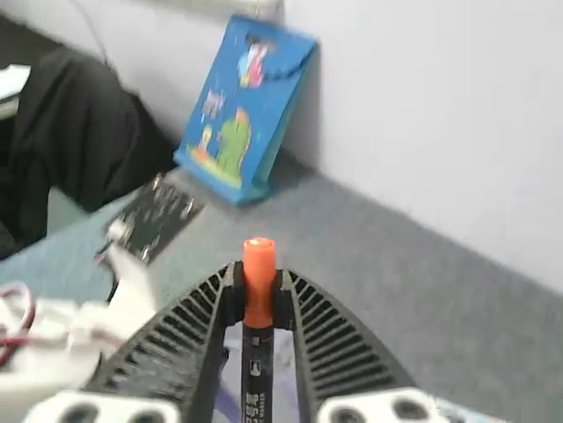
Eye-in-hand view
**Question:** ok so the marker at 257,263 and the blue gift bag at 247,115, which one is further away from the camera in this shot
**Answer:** blue gift bag

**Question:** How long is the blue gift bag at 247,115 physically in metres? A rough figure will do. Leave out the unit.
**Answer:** 0.28

